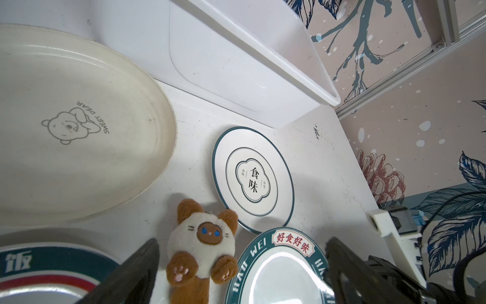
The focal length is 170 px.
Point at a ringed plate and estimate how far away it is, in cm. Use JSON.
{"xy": [252, 180], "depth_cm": 30.7}
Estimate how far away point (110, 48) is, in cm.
21.5
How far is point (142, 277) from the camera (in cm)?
8.0
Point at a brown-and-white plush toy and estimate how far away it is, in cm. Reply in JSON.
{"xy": [201, 244], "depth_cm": 17.5}
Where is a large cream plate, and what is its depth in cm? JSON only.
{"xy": [78, 123], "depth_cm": 18.3}
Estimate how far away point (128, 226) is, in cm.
17.4
